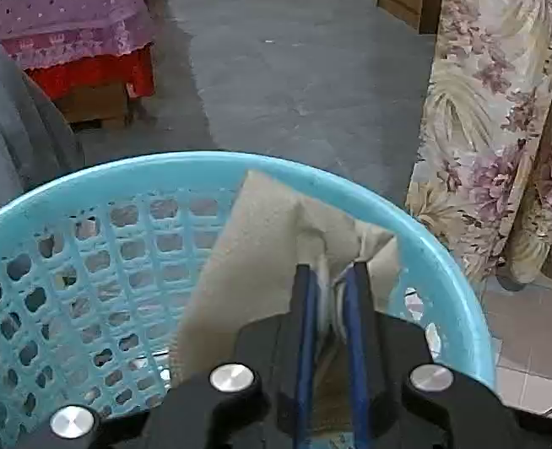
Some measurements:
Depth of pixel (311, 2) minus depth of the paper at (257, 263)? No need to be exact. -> My estimate is 199 cm.
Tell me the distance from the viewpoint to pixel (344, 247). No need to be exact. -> Its depth is about 12 cm.
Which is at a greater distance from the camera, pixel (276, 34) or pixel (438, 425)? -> Pixel (276, 34), it's more distant.
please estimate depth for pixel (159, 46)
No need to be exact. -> 173 cm or so.
